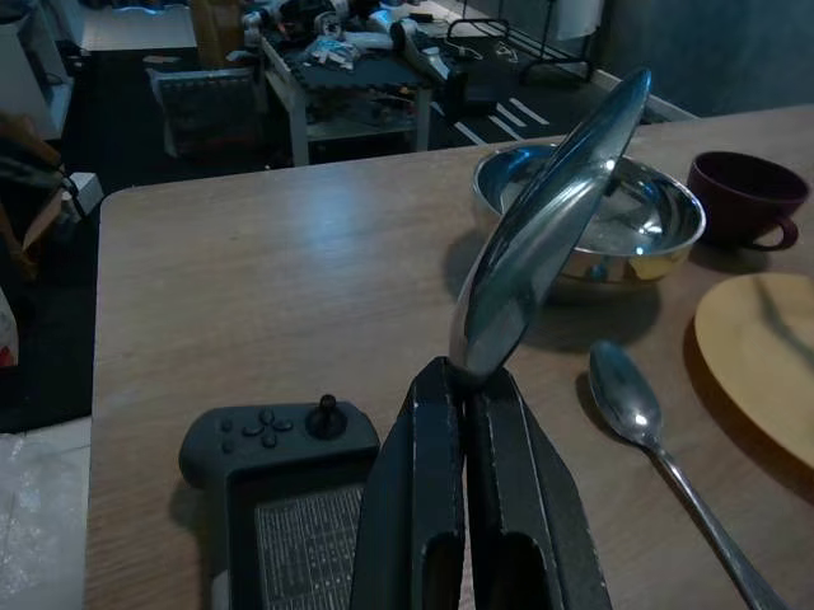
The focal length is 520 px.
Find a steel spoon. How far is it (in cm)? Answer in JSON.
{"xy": [547, 216], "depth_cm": 8.0}
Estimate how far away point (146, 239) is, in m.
0.413
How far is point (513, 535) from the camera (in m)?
0.065
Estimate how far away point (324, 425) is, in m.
0.246
